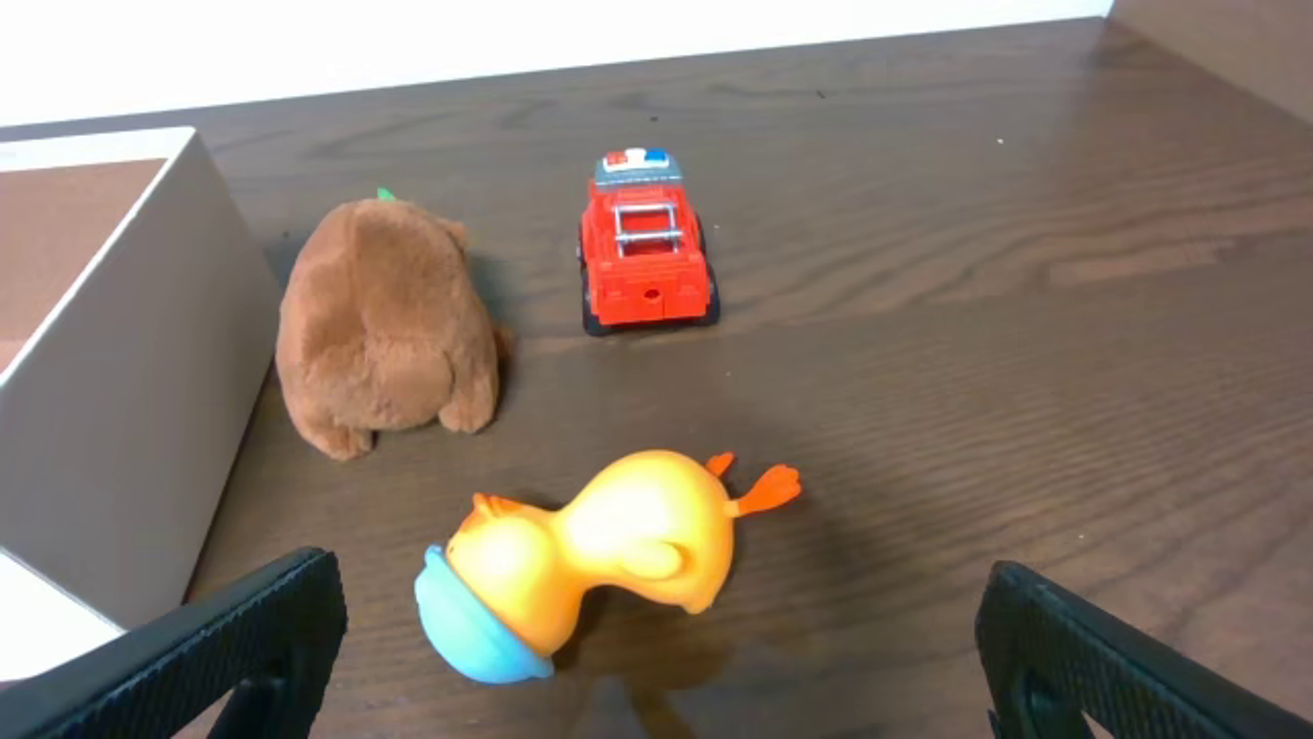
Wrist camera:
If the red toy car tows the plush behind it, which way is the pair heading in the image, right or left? right
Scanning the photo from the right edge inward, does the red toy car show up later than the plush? no
